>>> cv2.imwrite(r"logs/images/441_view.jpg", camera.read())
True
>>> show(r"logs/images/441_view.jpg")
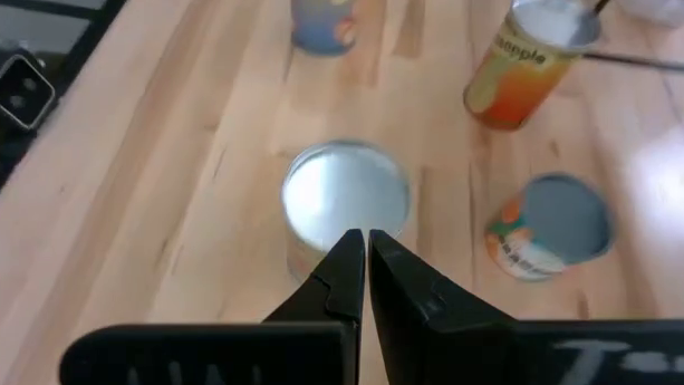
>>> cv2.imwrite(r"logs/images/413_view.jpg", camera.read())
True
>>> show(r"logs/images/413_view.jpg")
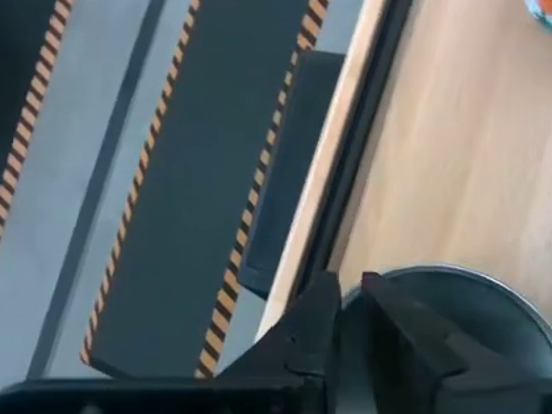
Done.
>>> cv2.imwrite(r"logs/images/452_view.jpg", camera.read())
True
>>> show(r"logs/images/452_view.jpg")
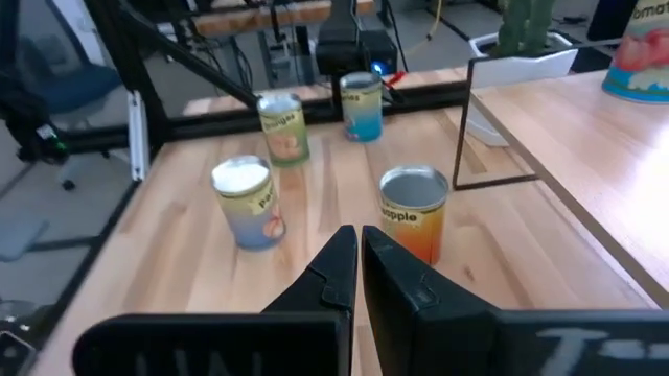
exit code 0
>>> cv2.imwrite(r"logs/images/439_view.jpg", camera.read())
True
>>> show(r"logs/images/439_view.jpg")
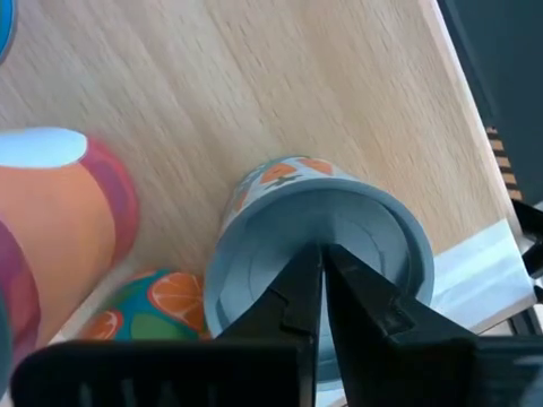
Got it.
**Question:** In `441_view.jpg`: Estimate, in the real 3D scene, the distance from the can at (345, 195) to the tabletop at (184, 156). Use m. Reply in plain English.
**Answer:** Measured point to point, the can at (345, 195) and the tabletop at (184, 156) are 0.173 m apart.

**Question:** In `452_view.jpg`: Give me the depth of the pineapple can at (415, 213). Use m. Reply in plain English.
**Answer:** The pineapple can at (415, 213) appears at a camera distance of 0.317 m.

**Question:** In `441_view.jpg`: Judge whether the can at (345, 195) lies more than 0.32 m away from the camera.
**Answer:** no

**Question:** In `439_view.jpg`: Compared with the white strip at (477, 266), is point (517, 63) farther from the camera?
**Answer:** yes

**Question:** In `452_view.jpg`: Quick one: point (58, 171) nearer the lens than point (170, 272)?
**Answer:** no

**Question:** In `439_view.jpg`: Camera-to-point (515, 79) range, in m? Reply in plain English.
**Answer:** The camera is separated from point (515, 79) by 1.021 m.

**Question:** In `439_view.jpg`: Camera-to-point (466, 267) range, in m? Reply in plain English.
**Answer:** Looking through the camera, point (466, 267) is about 0.170 m away.

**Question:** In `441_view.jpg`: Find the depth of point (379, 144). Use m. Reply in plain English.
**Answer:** Relative to the camera, point (379, 144) sits at a depth of 0.320 m.

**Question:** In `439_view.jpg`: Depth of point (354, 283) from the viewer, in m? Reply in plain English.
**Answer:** Point (354, 283) appears at a camera distance of 0.079 m.

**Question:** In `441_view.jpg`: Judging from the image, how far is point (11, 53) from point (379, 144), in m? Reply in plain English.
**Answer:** Point (11, 53) and point (379, 144) sit about 0.293 m from each other.

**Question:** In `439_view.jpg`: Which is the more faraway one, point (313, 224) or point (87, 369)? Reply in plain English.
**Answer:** Seen from the camera, of point (313, 224) and point (87, 369) the further one is point (313, 224).

